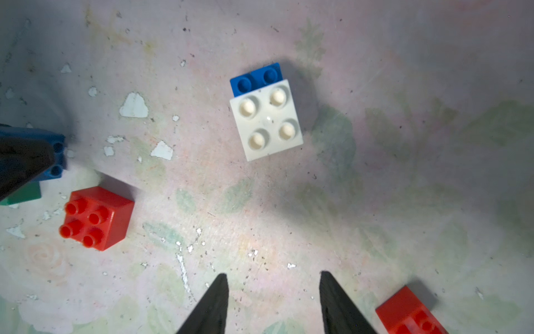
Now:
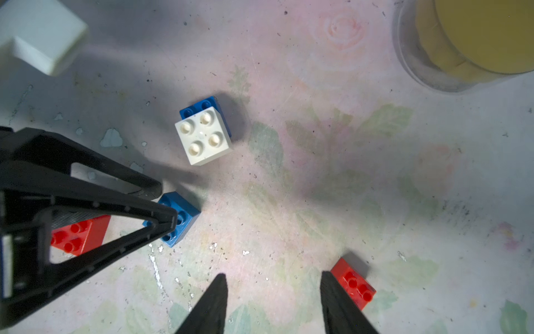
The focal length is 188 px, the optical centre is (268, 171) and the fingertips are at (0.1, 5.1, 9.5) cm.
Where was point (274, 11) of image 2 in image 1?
out of view
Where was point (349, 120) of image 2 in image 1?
[452, 118]
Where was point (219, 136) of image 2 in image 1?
[293, 126]
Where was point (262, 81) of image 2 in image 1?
[341, 47]
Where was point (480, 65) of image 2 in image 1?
out of view
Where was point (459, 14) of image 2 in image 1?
out of view
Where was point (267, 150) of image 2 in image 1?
[334, 145]
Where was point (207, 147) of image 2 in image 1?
[273, 139]
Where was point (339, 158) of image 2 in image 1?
[428, 166]
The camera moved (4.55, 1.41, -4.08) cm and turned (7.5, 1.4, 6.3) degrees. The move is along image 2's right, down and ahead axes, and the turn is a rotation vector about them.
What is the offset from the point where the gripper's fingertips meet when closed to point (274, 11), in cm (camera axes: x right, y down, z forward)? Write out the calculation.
In image 1: out of view, so can't triangulate
Estimated depth ~ 18.2 cm
Right of the camera ~ 0.6 cm
Down from the camera ~ -14.4 cm
Offset = (right, down, depth) - fingertips = (0.6, -14.4, 18.2) - (0.1, 5.1, 9.5) = (0.5, -19.5, 8.7) cm
Would closing now pinch that exact spot? no
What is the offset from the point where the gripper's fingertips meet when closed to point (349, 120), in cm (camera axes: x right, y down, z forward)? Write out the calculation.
In image 1: (452, 118)
Lens distortion: small
Without the rotation = (452, 118) rotated by (-7.5, -1.4, -6.3) degrees = (432, 126)
Shift in x = 432 - 349 = 83 px
Pixels from centre = 432 - 268 = 164 px
Depth = (focal length * move right - pixels from centre * move ahead) / shift = (188 * 4.55 - 164 * (-4.08)) / 83 = (855.4 - (-669.12)) / 83 = 1524.52 / 83 = 18.4 cm
Right of the camera ~ 7.9 cm
Down from the camera ~ -4.6 cm
Offset = (right, down, depth) - fingertips = (7.9, -4.6, 18.4) - (0.1, 5.1, 9.5) = (7.8, -9.7, 8.9) cm
Would closing now pinch that exact spot? no
